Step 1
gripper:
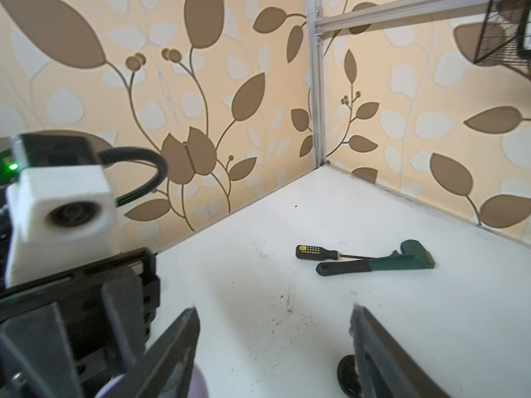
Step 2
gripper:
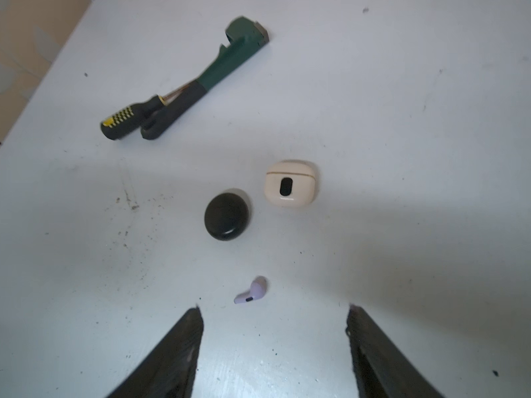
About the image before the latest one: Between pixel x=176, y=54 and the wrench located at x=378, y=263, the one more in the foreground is the wrench located at x=378, y=263.
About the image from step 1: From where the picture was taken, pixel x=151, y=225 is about 0.646 meters away.
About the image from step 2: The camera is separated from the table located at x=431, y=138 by 0.225 meters.
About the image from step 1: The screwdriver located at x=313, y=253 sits 0.480 meters from the camera.
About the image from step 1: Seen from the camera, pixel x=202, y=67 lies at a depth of 0.562 meters.
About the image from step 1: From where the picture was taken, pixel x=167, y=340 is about 0.075 meters away.
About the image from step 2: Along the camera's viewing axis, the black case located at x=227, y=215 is 0.238 meters out.
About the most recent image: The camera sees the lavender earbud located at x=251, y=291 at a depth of 0.219 meters.
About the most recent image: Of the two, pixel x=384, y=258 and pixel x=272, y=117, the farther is pixel x=272, y=117.
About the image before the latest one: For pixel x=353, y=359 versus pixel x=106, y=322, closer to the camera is pixel x=106, y=322.
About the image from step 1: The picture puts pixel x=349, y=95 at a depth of 0.673 meters.
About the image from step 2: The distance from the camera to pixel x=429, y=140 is 0.224 meters.
